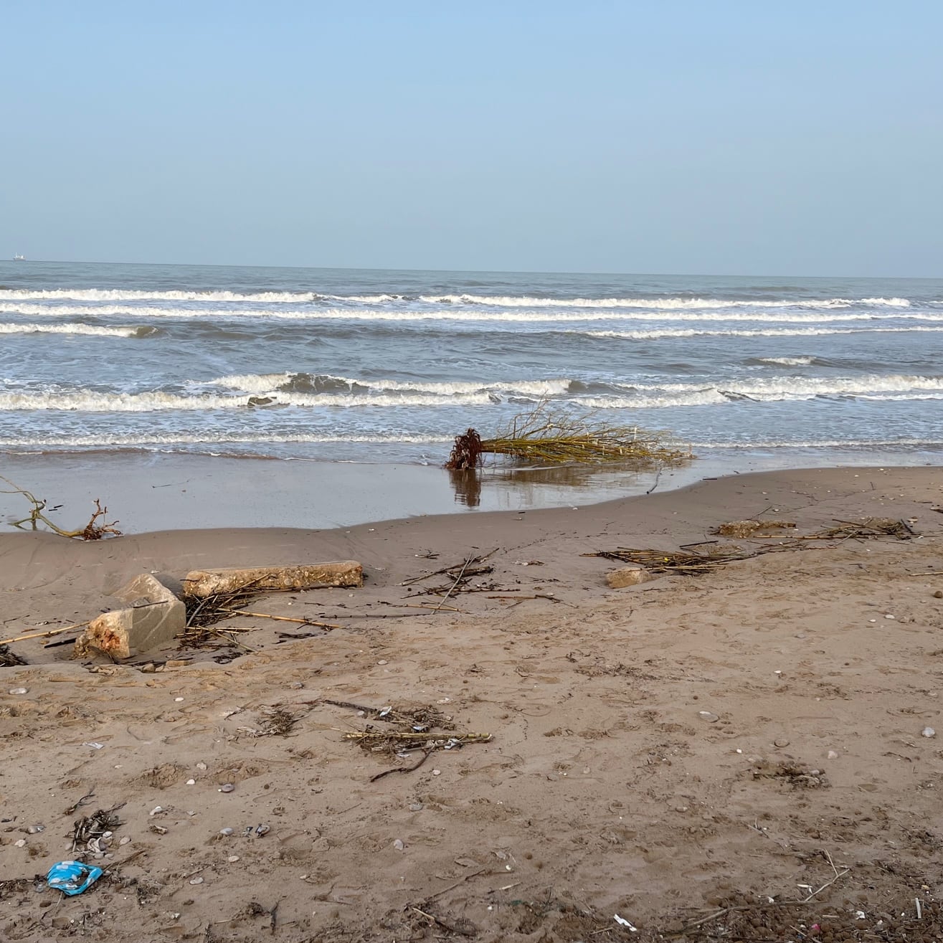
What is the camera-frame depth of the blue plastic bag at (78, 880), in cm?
274.6
